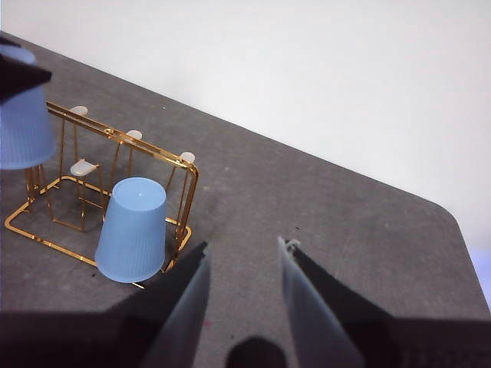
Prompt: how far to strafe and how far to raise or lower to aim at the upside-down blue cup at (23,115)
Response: Approximately 167mm left and 27mm up.

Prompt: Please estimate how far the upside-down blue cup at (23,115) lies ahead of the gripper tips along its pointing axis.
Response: Around 140mm forward.

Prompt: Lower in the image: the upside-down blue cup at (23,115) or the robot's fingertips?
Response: In the image, the robot's fingertips appear lower than the upside-down blue cup at (23,115).

